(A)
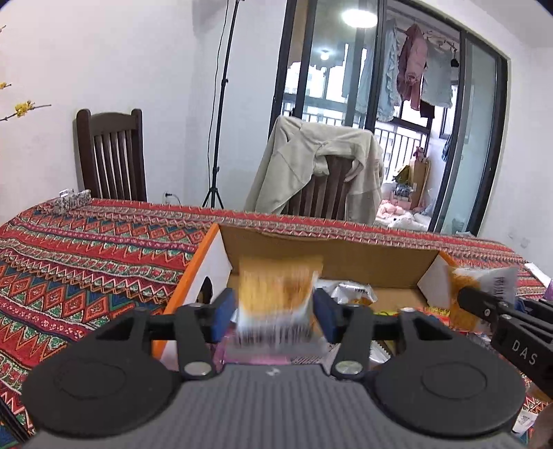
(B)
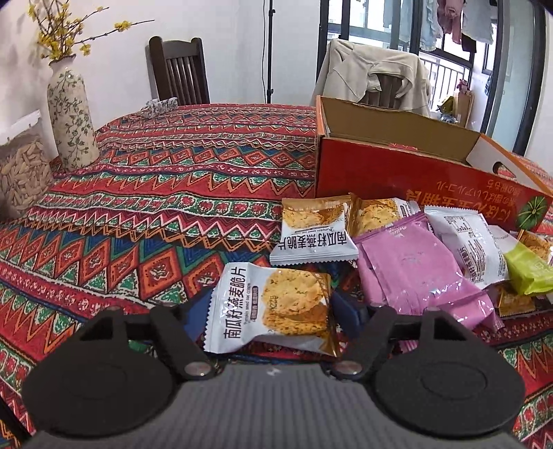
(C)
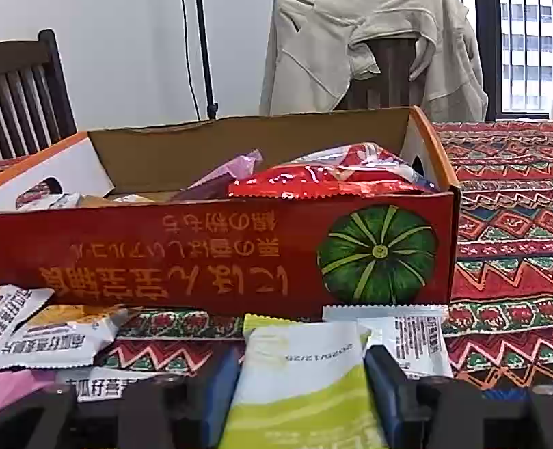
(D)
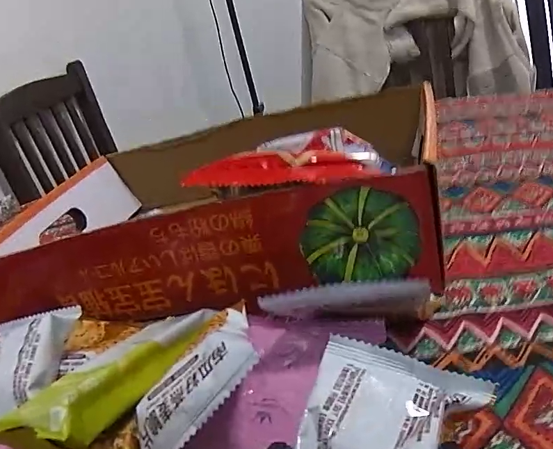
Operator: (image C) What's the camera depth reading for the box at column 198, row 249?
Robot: Around 25.7 cm.
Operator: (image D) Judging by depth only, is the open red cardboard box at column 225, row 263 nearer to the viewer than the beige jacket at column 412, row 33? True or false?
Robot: True
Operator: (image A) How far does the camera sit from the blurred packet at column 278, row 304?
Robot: Maybe 13.6 cm.
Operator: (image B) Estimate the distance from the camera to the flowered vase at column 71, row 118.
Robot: Its depth is about 27.5 cm.
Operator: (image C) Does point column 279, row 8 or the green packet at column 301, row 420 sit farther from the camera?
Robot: Farther: point column 279, row 8
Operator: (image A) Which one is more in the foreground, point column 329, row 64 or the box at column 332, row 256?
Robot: Closer: the box at column 332, row 256
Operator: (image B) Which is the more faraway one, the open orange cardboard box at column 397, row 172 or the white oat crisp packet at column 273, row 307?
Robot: It would be the open orange cardboard box.
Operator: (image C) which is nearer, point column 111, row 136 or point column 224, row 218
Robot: It looks like point column 224, row 218 is nearer.
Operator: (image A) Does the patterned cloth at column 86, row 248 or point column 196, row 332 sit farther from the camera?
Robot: Farther: the patterned cloth at column 86, row 248
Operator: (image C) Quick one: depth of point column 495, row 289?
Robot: 27.0 cm, roughly.
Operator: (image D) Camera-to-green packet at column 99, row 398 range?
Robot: I'd say 17.7 cm.
